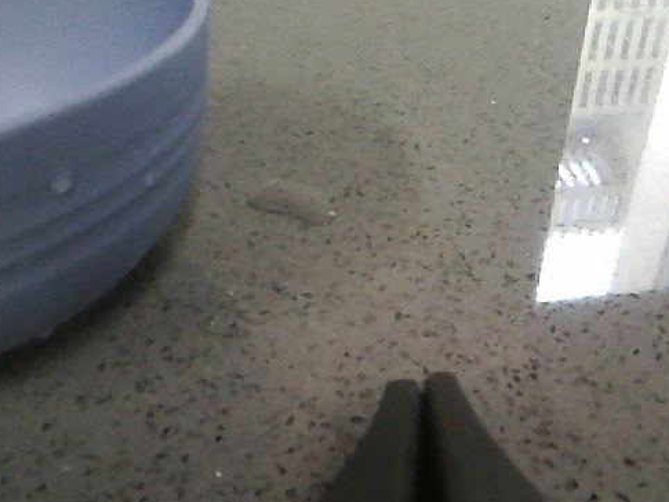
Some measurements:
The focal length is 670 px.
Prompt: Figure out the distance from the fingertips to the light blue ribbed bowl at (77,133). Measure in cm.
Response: 8.5

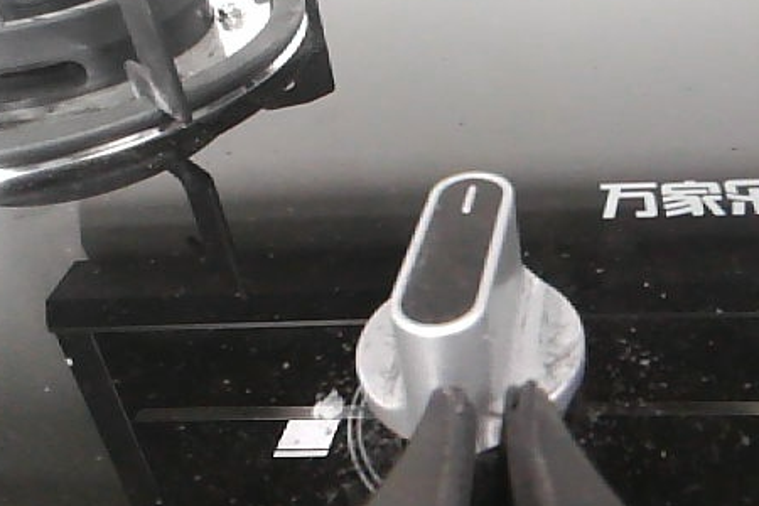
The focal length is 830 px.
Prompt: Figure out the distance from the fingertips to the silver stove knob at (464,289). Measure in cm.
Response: 2.9

